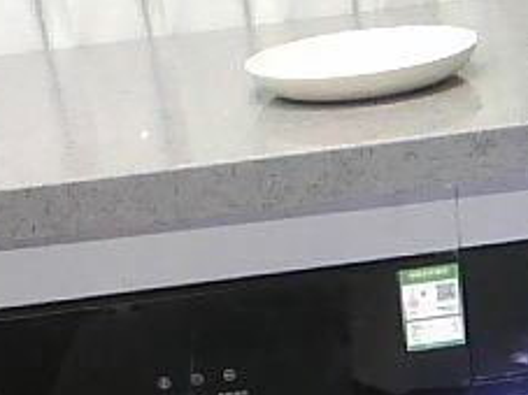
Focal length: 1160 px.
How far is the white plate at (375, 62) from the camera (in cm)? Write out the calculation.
Real size ≈ 17.1 cm
Endpoints: (253, 75), (468, 53)
Size in pixels = √((468 − 253)² + (75 − 53)²) = 216 px
Distance from the camera = focal length × real size / size in pixels = 1160 × 17.1 / 216 = 91.8 cm
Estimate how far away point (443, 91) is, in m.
0.914
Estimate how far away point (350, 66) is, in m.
1.005
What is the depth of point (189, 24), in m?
1.384
